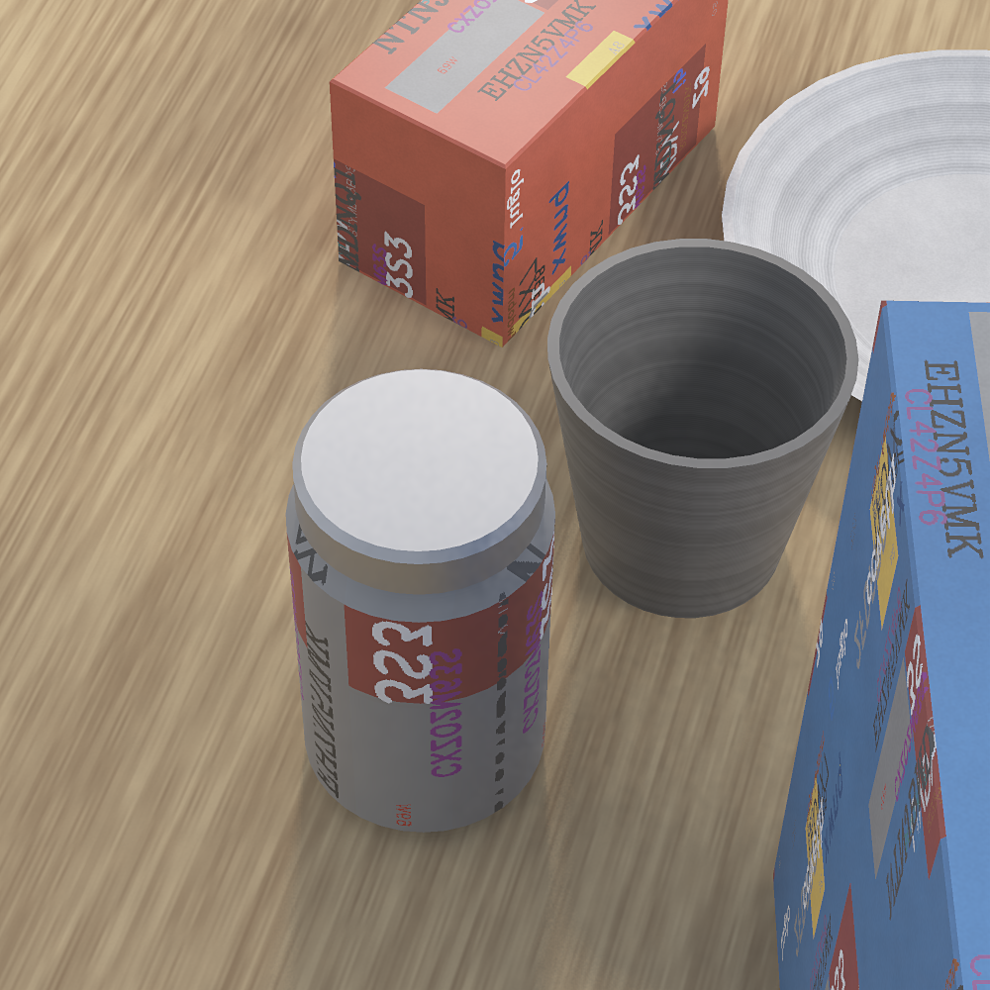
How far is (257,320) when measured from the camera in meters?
0.746

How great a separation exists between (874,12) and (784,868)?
1.143 feet

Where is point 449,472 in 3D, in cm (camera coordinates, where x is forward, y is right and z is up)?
(56.0, -1.0, 0.5)

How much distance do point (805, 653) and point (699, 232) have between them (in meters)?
0.160

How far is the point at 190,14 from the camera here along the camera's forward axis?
833mm

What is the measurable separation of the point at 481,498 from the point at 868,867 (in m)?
0.133

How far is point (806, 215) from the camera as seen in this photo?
0.762 meters

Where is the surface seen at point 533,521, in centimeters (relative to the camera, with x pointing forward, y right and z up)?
(56.0, 0.9, -0.6)

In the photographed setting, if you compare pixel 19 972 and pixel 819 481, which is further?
pixel 819 481

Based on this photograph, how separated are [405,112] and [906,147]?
6.94 inches

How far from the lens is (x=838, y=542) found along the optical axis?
0.519 meters

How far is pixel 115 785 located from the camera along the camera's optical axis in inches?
25.29

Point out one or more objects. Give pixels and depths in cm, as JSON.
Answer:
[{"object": "cup", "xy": [695, 391], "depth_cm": 69.1}]

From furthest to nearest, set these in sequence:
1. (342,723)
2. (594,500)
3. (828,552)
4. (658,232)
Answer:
1. (658,232)
2. (828,552)
3. (594,500)
4. (342,723)

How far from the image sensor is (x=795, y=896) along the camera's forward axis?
0.579 metres

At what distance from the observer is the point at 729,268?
0.662 meters

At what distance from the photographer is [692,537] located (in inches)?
25.18

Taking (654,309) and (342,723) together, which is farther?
(654,309)
